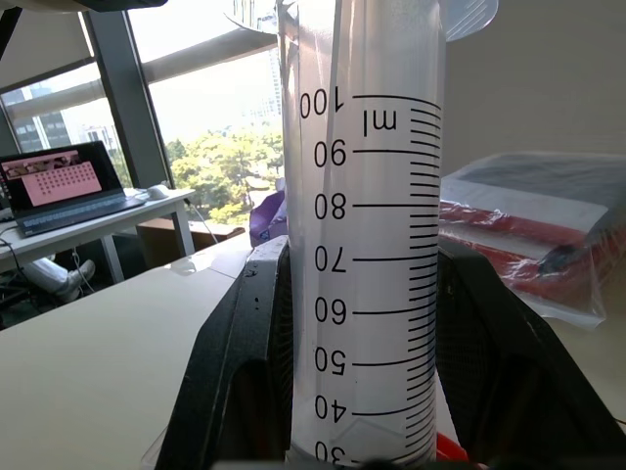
Query: For this image, is the spot at pixel (38,220) less than 56 cm away from the camera? Answer in JSON.
Result: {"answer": false}
Query: Find the syringe. Give the pixel, then the depth in centimetres. Answer in JSON.
Result: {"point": [367, 246], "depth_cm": 7.0}
Query: How far from the camera would you say the spot at pixel (293,105) is (centimetres)? Answer in JSON.
Result: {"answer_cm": 7.5}
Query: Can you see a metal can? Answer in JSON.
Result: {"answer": false}
Query: Need depth of the laptop from the camera. (in centimetres) Answer in JSON.
Result: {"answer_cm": 115.3}
